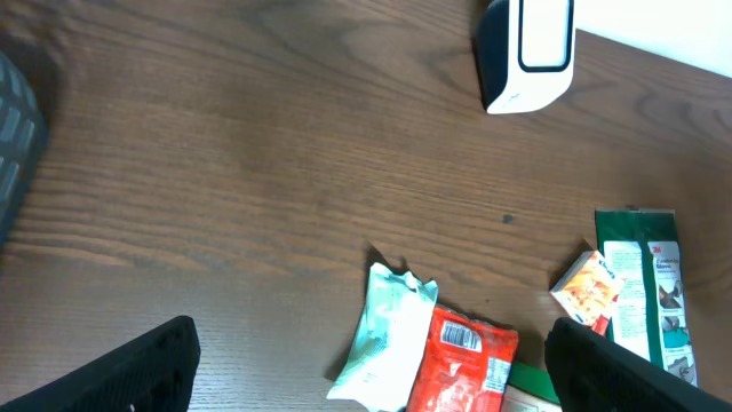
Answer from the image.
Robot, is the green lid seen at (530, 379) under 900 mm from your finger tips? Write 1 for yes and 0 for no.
1
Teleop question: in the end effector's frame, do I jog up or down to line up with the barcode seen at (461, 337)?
down
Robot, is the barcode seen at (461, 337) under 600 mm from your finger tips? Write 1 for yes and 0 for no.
1
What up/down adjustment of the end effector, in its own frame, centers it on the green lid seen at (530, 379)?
down 256 mm
